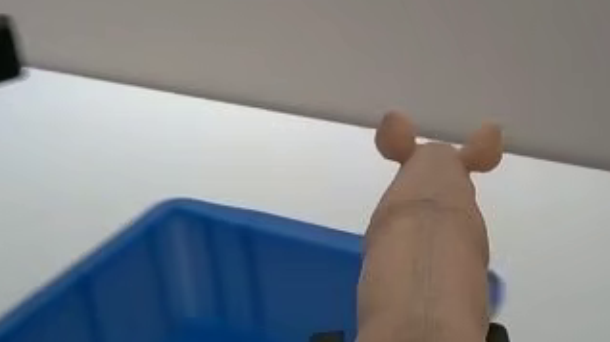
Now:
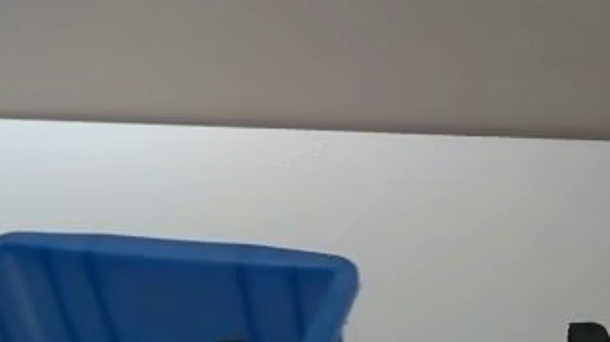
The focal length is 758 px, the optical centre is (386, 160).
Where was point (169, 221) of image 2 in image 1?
[311, 211]
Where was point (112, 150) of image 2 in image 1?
[264, 137]
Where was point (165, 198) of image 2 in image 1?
[309, 189]
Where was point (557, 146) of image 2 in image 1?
out of view
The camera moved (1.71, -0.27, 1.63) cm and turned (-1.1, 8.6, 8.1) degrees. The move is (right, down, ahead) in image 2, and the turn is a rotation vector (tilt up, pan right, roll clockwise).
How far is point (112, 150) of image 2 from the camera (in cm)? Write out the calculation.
Match in image 1: (264, 137)
Lens distortion: small
Without the rotation = (264, 137) rotated by (1.1, -8.6, -8.1) degrees = (141, 148)
Disparity in x = 141 − 112 = 29 px
Pixels from centre = 141 − 386 = -245 px
Depth = (focal length × move right − pixels from centre × move ahead) ÷ disparity = (758 × 1.71 − (-245) × 1.63) ÷ 29 = (1296.18 − (-399.35)) ÷ 29 = 1695.53 ÷ 29 = 58.5 cm
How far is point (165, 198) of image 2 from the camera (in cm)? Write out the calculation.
Match in image 1: (309, 189)
Lens distortion: small
Without the rotation = (309, 189) rotated by (1.1, -8.6, -8.1) degrees = (196, 194)
Disparity in x = 196 − 165 = 31 px
Pixels from centre = 196 − 386 = -190 px
Depth = (focal length × move right − pixels from centre × move ahead) ÷ disparity = (758 × 1.71 − (-190) × 1.63) ÷ 31 = (1296.18 − (-309.7)) ÷ 31 = 1605.88 ÷ 31 = 51.8 cm
